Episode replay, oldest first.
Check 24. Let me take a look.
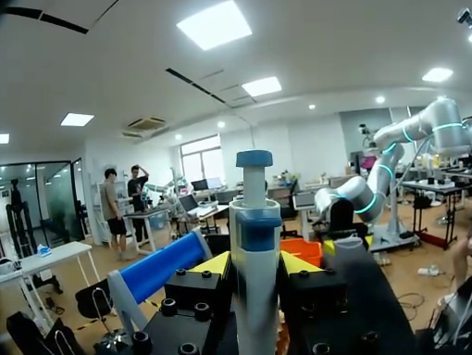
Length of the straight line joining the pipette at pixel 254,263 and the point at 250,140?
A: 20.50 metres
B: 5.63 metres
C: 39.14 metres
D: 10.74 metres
B: 5.63 metres
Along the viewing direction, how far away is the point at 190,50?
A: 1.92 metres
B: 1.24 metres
A: 1.92 metres
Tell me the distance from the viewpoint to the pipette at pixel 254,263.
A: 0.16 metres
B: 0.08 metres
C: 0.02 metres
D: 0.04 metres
B: 0.08 metres
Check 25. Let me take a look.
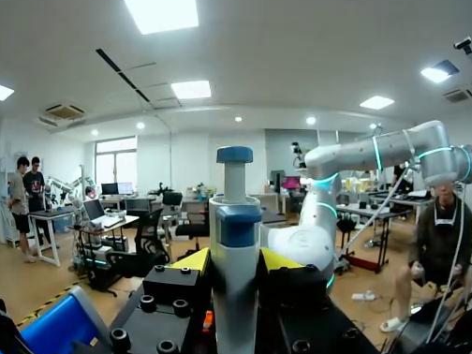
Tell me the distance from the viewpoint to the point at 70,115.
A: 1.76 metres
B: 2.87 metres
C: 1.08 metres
B: 2.87 metres
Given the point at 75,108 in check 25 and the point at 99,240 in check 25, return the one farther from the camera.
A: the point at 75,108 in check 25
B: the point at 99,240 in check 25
A: the point at 75,108 in check 25
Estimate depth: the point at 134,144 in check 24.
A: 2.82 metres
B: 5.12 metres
B: 5.12 metres
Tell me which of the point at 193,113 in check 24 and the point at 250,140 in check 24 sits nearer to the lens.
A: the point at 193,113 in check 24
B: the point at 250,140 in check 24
A: the point at 193,113 in check 24
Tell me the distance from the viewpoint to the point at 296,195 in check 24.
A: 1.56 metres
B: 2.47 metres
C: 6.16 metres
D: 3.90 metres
B: 2.47 metres
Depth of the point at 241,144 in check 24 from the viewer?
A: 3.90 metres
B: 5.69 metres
B: 5.69 metres
